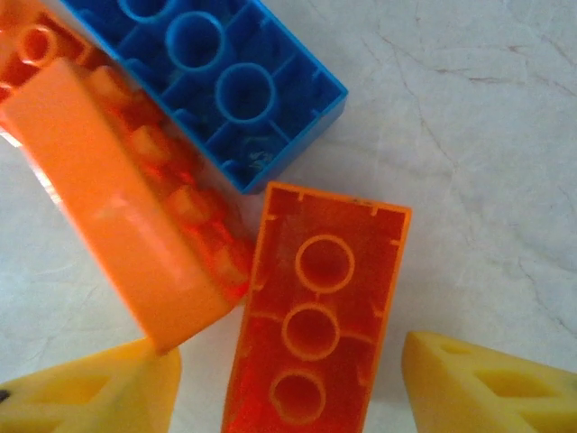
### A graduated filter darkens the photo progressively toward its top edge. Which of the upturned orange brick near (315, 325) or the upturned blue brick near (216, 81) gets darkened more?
The upturned blue brick

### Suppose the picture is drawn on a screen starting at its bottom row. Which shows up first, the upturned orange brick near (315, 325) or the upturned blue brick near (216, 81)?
The upturned orange brick

